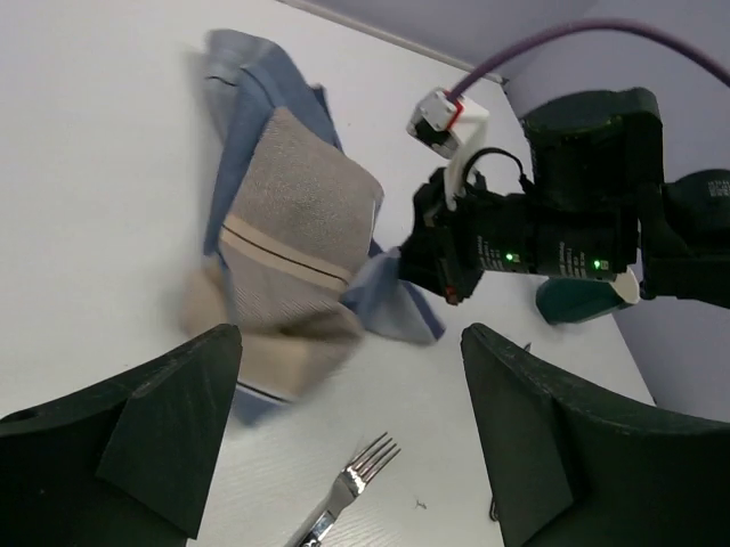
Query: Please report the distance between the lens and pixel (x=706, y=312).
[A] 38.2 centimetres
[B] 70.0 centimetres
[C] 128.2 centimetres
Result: [B]
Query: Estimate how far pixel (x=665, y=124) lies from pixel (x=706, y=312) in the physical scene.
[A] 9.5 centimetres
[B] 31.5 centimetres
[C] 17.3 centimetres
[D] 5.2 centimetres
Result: [B]
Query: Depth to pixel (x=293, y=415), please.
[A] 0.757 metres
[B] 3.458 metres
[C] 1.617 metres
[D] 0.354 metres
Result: [D]
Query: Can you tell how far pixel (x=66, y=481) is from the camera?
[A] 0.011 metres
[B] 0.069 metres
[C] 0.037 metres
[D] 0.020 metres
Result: [B]
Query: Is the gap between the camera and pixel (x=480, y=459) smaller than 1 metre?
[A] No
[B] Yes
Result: [B]
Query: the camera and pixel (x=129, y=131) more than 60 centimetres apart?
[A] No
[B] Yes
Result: [A]
